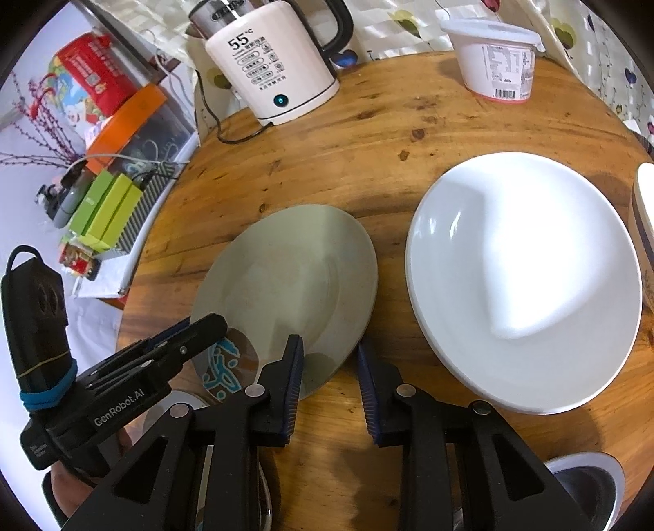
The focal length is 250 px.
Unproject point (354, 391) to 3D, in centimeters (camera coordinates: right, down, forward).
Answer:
(1.6, 6.6, 13.3)

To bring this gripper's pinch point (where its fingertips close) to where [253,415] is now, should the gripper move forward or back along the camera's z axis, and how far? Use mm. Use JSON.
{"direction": "back", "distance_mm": 61}

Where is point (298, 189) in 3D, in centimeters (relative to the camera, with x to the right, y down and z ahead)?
(-2.6, -8.2, 22.5)

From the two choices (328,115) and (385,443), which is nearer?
(385,443)

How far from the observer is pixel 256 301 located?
17.1 centimetres

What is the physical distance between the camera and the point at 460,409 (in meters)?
0.07

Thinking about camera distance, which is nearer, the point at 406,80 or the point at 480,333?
the point at 480,333

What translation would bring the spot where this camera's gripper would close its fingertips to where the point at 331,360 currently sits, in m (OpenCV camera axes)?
(0.001, 0.005, -0.009)

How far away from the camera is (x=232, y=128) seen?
0.40 metres

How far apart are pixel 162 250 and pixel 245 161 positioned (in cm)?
17.4

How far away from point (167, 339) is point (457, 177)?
0.585ft

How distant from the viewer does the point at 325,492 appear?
0.360 ft

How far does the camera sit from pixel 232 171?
0.30 m

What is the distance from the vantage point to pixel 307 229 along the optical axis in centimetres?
17.0

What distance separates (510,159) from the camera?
83 millimetres

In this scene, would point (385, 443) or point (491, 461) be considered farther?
point (385, 443)

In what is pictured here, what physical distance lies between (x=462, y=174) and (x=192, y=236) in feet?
0.95

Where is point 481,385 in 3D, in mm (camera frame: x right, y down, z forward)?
(48, 34, 62)

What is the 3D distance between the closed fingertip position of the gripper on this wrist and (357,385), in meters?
0.03

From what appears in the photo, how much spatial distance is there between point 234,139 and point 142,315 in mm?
318

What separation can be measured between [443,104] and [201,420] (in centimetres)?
31.9

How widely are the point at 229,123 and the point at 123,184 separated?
0.864 feet

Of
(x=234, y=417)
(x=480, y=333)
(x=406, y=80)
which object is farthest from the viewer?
(x=406, y=80)

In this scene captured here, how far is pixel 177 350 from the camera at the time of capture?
126mm

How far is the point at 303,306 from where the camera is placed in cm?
15.2

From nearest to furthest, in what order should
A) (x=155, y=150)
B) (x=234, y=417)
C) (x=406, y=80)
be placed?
(x=234, y=417) → (x=406, y=80) → (x=155, y=150)

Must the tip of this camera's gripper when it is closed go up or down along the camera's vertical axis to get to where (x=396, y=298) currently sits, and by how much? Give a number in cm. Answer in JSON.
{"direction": "up", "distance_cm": 2.4}
